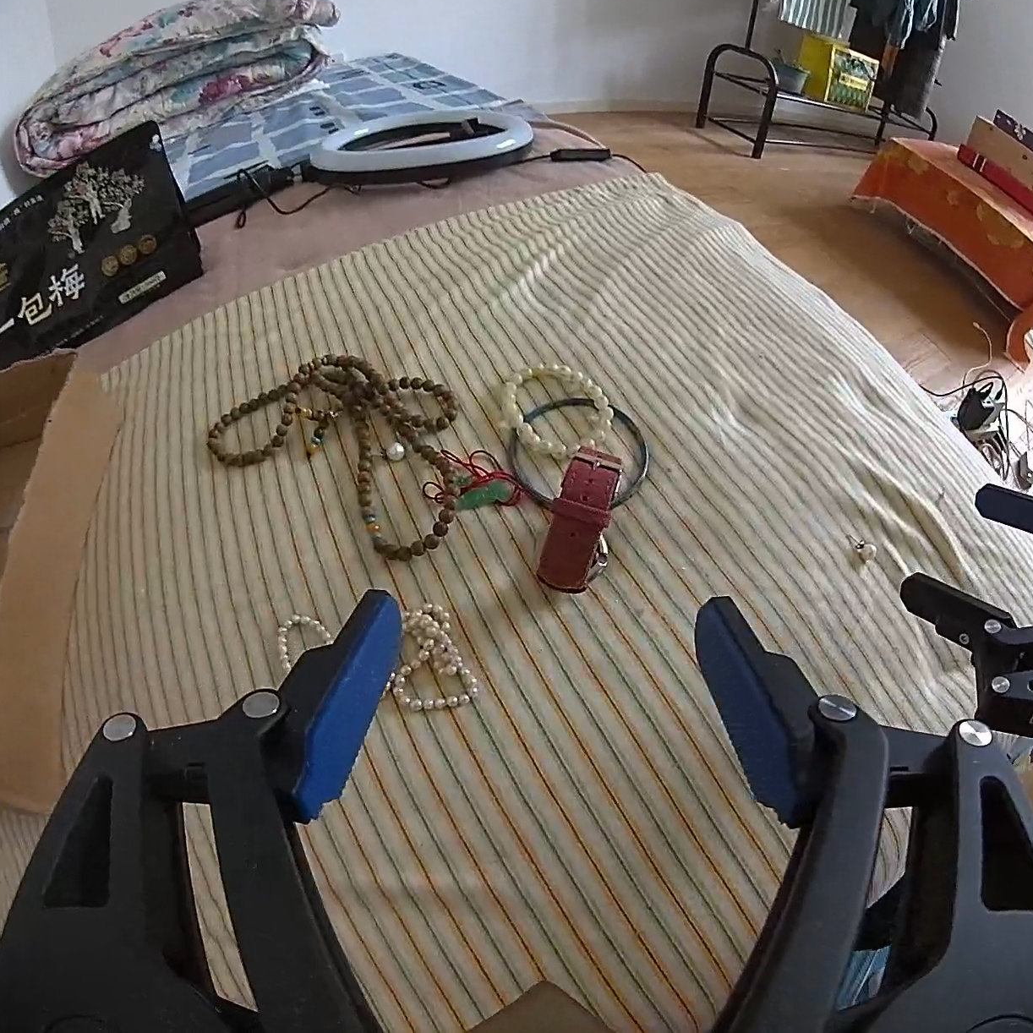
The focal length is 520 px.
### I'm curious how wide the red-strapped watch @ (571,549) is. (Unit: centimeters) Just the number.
2.0

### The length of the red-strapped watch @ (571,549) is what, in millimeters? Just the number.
53

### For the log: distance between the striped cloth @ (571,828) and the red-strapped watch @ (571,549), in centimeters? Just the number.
10.6

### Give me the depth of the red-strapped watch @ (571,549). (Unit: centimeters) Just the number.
18.2

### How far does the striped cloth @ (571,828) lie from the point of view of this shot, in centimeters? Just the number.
15.7

